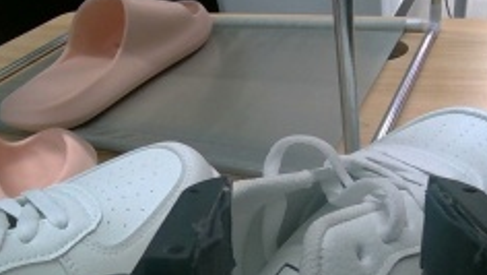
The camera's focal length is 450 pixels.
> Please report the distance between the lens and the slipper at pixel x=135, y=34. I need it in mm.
426 mm
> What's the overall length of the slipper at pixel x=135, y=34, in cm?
20.4 cm
